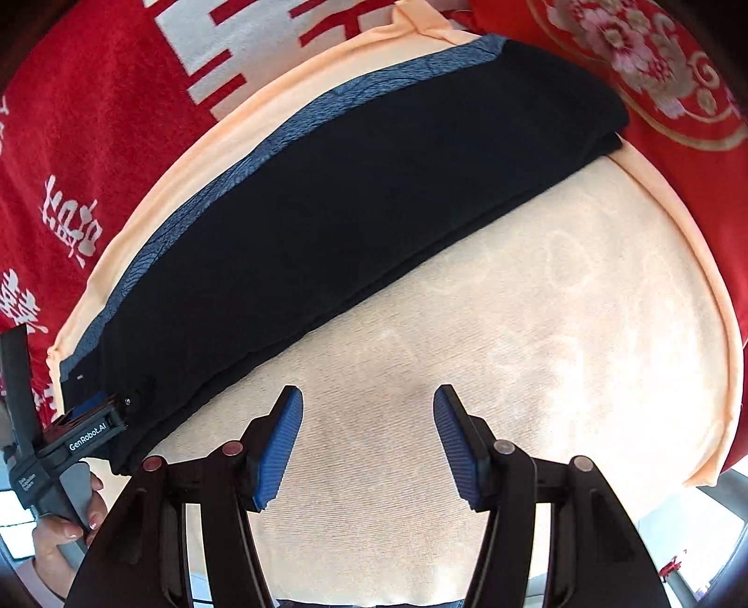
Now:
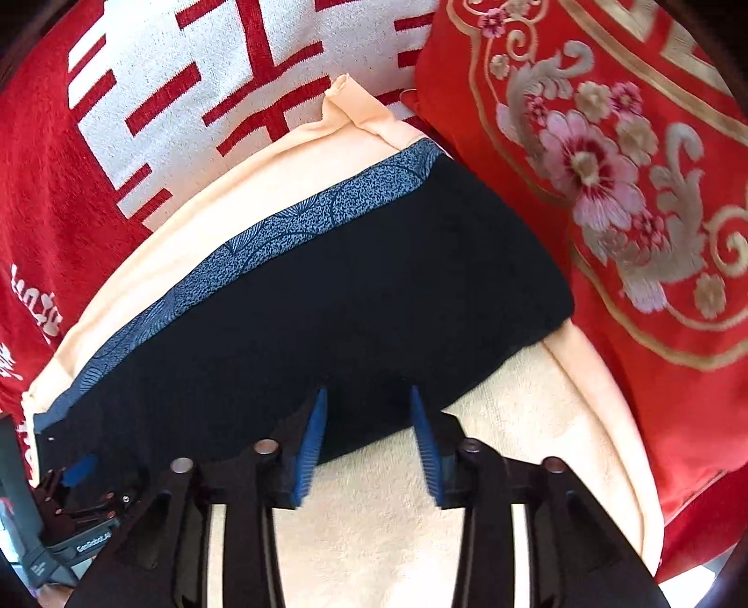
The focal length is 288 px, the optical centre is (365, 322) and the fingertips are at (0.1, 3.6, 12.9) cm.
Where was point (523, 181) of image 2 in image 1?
[571, 53]
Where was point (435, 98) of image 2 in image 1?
[489, 11]
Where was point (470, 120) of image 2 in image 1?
[523, 20]
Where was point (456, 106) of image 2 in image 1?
[510, 13]
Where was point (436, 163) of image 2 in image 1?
[508, 46]
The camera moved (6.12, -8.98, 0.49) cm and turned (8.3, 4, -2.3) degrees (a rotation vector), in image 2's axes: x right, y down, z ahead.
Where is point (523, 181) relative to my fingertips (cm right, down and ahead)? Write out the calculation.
Match in image 1: (571, 53)
Lens distortion: too large to triangulate
Depth by eye ≈ 11.5 cm
Right of the camera ≈ 7.9 cm
Down from the camera ≈ -7.0 cm
Offset = (right, down, depth) - fingertips = (7.9, -7.0, 11.5) - (0.1, 3.6, 12.9) = (7.8, -10.6, -1.4) cm
Between the fingers? no
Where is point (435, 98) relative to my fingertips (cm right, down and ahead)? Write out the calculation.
Match in image 1: (489, 11)
Lens distortion: too large to triangulate
Depth by eye ≈ 15.5 cm
Right of the camera ≈ 4.9 cm
Down from the camera ≈ -15.9 cm
Offset = (right, down, depth) - fingertips = (4.9, -15.9, 15.5) - (0.1, 3.6, 12.9) = (4.8, -19.5, 2.6) cm
Between the fingers? no
